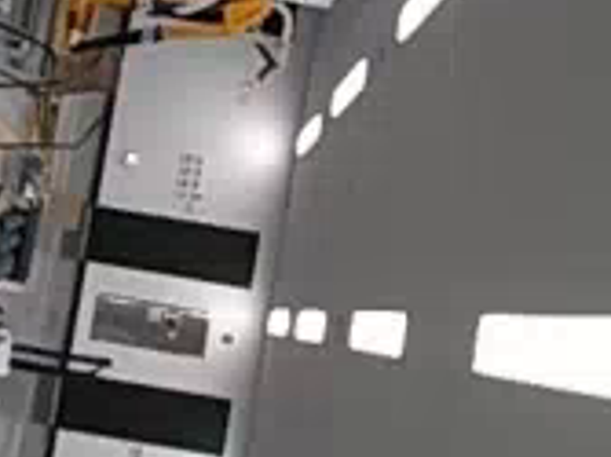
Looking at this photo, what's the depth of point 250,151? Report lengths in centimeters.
Close to 938.4 centimeters.
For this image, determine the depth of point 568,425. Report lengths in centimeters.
Somewhere near 295.8 centimeters.
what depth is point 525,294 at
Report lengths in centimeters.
Roughly 347.5 centimeters.
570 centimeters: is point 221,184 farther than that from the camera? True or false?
true
